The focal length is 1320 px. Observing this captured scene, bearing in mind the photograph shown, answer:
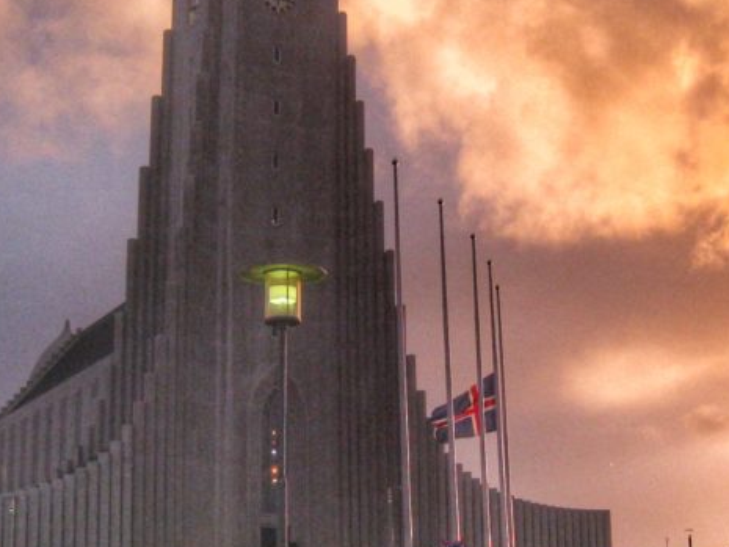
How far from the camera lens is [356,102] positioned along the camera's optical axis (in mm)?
64619

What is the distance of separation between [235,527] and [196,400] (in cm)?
577

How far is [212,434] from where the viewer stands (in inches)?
2322

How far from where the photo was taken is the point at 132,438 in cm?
5878

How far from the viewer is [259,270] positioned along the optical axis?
1290 centimetres

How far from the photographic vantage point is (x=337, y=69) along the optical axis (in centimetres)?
6476

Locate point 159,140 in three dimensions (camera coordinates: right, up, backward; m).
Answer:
(-10.02, 6.56, -66.36)

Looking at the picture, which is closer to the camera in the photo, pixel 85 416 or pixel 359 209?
pixel 359 209

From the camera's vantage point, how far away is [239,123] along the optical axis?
61.7m

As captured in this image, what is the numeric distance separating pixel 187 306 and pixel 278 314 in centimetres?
4759

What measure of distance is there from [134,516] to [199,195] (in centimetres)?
1446

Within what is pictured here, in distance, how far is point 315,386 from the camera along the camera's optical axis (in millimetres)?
61091

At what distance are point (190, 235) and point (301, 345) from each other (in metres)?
7.03

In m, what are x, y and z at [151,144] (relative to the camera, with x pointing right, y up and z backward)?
(-10.45, 6.36, -66.72)

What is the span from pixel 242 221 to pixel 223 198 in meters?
1.43

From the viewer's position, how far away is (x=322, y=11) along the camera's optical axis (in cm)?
6514

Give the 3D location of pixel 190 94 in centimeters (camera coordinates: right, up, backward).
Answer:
(-822, 852, -6409)

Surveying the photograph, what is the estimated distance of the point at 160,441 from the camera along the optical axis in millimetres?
58308

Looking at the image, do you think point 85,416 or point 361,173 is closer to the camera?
point 361,173

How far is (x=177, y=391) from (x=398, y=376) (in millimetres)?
10287
